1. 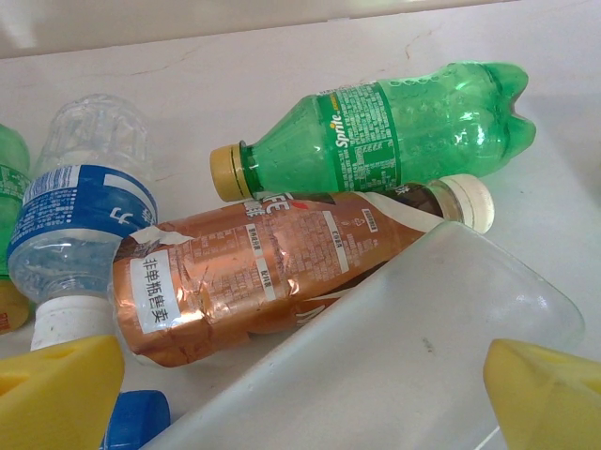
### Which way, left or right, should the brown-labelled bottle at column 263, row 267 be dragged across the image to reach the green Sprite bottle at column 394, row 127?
right

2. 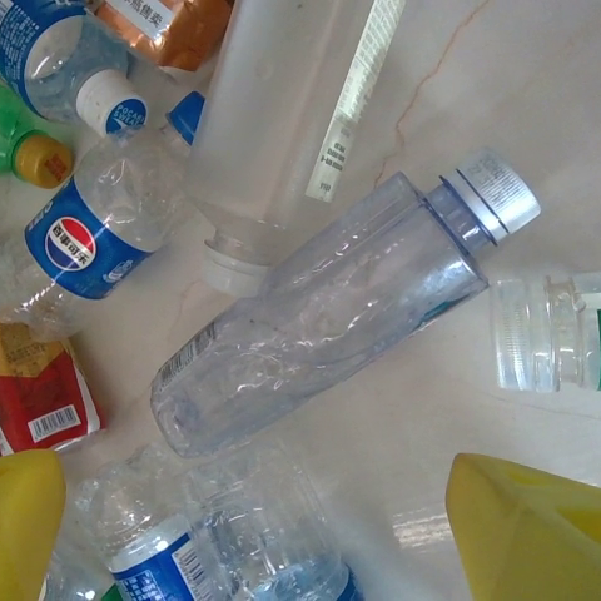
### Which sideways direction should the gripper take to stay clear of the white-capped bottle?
left

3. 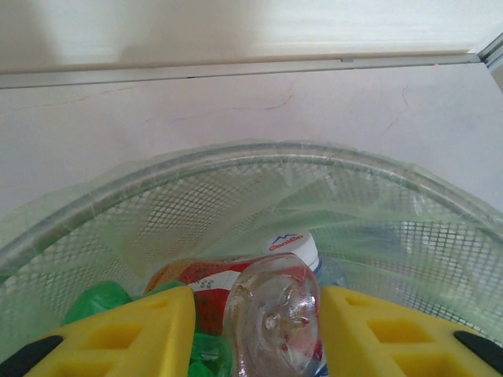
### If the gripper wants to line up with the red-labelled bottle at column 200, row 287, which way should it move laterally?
left

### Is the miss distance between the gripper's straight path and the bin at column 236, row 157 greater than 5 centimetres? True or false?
False.

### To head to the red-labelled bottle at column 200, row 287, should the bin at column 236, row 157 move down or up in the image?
down

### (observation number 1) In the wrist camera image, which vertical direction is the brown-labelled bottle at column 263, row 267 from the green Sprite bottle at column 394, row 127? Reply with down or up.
down

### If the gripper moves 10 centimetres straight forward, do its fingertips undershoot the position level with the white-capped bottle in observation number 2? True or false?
False.

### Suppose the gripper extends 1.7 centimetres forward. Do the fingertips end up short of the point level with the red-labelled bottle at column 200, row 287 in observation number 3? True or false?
True.

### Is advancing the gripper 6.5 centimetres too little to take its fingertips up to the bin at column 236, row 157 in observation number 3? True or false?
False.

